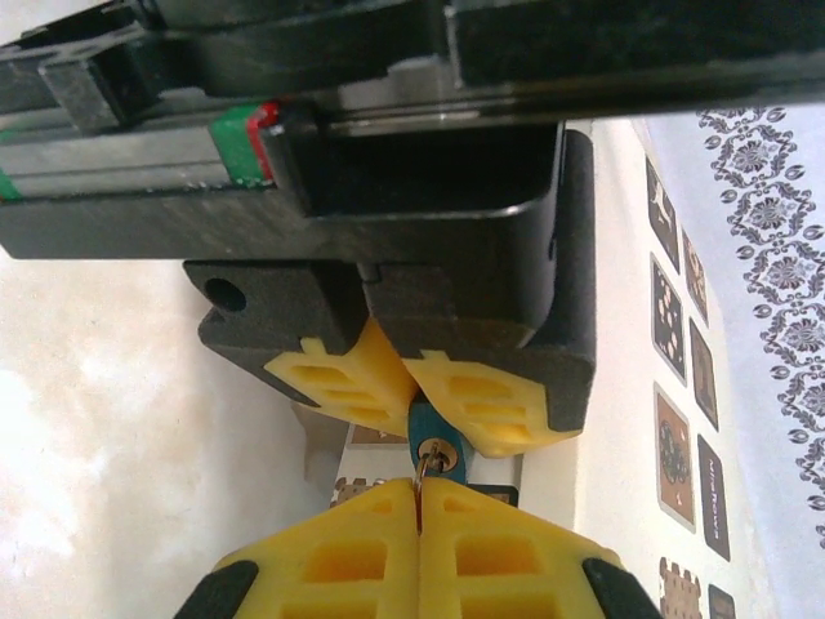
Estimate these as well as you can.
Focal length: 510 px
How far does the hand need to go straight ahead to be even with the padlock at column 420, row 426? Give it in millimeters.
Close to 12 mm.
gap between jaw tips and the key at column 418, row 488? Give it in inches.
It measures 0.4 in.
